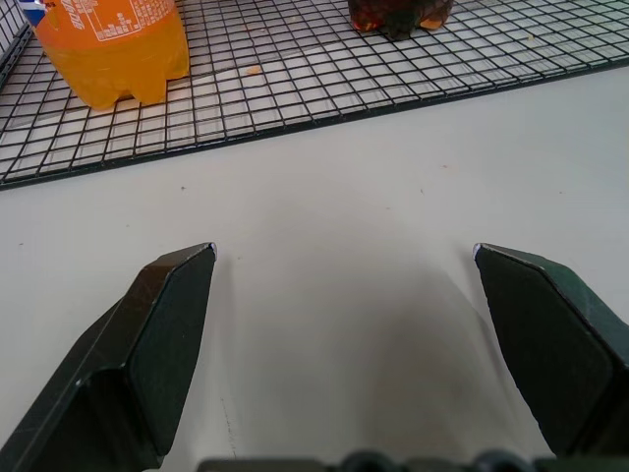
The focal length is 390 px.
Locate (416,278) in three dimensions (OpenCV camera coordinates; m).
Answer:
(0.030, 0.012, 0.114)

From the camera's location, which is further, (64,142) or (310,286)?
(64,142)

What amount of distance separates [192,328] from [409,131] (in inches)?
4.86

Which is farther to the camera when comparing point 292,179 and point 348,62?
point 348,62

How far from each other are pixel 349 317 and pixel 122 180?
11.1 cm

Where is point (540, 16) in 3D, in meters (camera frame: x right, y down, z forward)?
(0.139, -0.136, 0.236)

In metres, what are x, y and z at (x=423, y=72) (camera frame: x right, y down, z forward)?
(0.055, -0.083, 0.195)

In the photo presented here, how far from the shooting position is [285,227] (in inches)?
5.13

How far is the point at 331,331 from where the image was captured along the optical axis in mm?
105

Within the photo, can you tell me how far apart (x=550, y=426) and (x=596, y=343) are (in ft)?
0.07

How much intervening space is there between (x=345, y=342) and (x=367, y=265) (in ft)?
0.09

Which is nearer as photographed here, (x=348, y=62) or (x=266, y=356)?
(x=266, y=356)

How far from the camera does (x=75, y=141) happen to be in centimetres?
17.6

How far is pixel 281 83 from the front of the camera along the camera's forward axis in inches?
7.81

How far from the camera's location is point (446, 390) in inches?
3.63

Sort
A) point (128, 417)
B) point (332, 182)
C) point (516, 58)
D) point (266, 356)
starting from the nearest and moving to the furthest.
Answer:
point (128, 417), point (266, 356), point (332, 182), point (516, 58)

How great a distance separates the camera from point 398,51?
21.4cm

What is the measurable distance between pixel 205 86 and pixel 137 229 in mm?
101

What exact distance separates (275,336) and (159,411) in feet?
0.14

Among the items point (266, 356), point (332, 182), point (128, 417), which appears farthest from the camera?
point (332, 182)

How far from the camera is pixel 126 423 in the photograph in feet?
0.20

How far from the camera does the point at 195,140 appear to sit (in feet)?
0.56

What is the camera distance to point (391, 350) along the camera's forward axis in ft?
0.33
